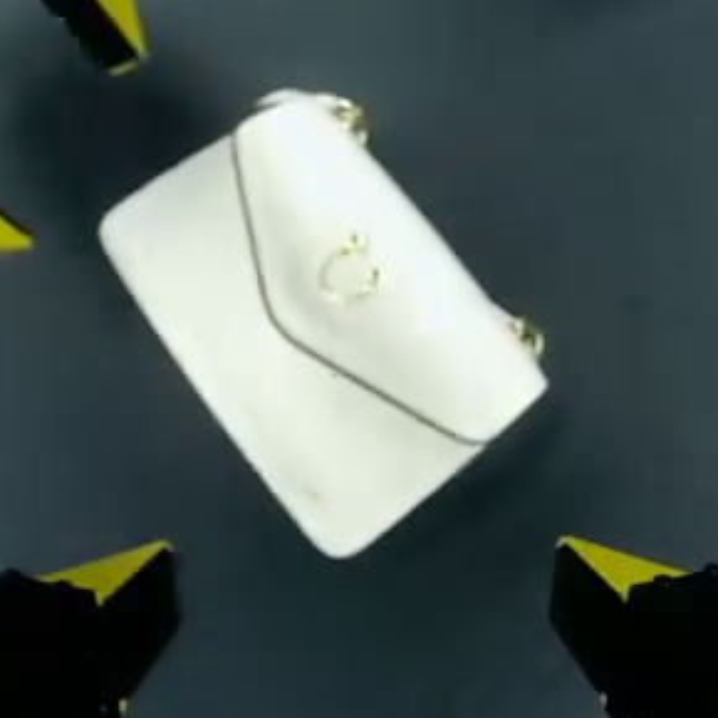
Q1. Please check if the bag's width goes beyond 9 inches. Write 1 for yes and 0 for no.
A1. 0

